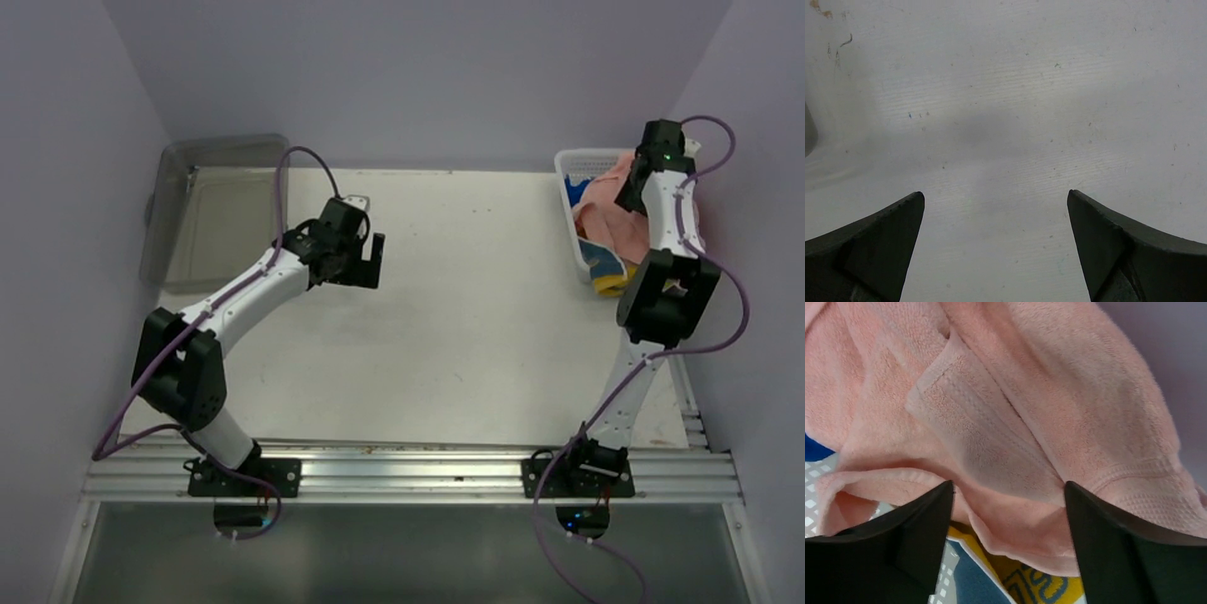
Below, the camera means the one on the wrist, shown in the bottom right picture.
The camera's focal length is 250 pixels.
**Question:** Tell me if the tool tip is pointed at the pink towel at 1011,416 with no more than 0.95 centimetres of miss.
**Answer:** No

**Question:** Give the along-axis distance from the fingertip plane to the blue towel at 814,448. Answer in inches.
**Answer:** The gripper's remaining advance to be level with the blue towel at 814,448 is 2.0 inches.

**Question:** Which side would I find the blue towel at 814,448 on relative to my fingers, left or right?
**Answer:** Relative to the gripper, the blue towel at 814,448 is on the left.

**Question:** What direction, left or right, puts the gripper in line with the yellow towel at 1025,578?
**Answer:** From the hand's current position, the yellow towel at 1025,578 is to the right.

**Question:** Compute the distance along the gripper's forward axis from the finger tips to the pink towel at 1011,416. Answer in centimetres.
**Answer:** The along-axis distance from the fingertips to the pink towel at 1011,416 works out to 3.7 centimetres.

